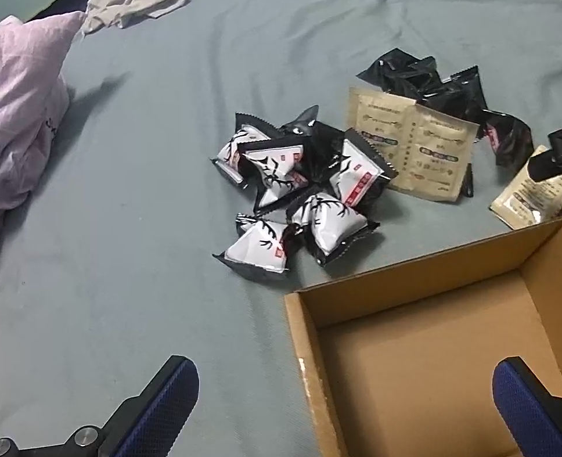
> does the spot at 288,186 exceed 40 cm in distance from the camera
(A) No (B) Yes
(A)
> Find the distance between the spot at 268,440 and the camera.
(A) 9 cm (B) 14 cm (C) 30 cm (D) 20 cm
(D)
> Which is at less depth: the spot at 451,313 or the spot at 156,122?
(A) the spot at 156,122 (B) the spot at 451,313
(B)
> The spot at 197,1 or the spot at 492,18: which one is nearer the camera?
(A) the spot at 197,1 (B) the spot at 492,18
(B)
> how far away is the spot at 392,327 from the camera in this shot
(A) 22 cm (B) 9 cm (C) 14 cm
(A)
